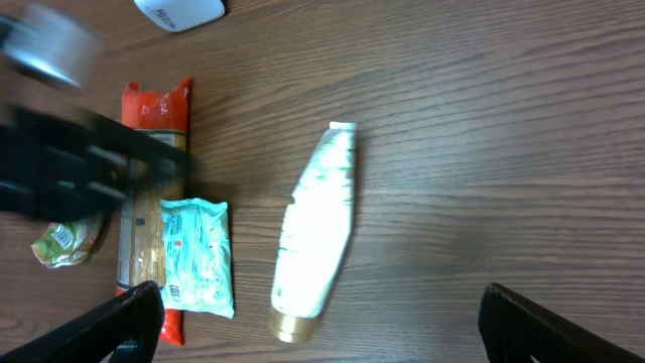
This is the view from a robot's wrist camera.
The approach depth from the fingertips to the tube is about 18.9 cm.
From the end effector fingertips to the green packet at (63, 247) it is 44.6 cm.
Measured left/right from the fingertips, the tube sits 0.4 cm to the left.
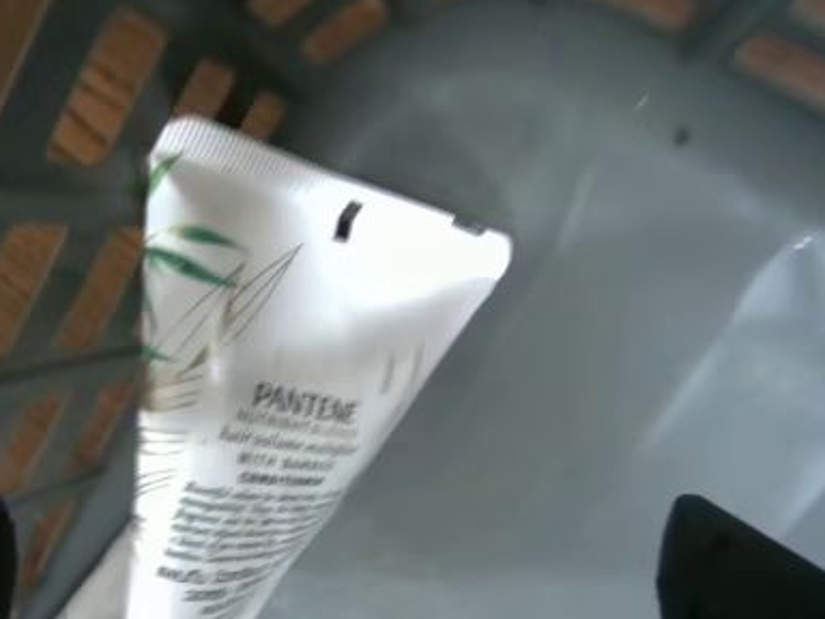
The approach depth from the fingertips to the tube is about 4.3 cm.
